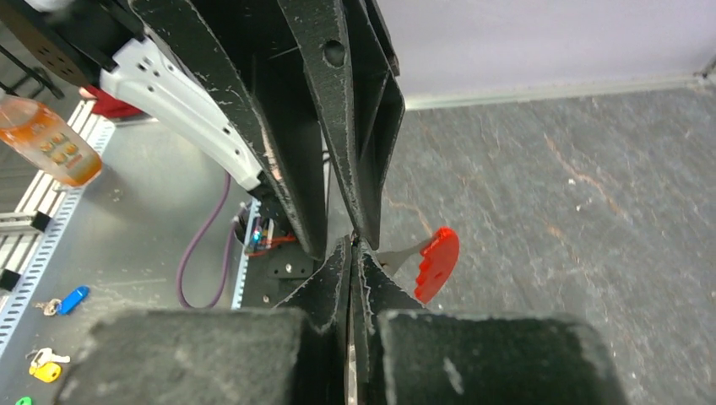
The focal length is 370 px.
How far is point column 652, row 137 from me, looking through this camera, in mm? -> roughly 581 millimetres
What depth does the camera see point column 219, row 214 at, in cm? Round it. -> roughly 61 centimetres
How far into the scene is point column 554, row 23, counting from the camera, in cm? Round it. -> roughly 62 centimetres
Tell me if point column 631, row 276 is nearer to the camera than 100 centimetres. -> yes
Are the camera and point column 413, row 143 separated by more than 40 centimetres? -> yes
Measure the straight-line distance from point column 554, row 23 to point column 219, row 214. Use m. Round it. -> roughly 0.65 metres
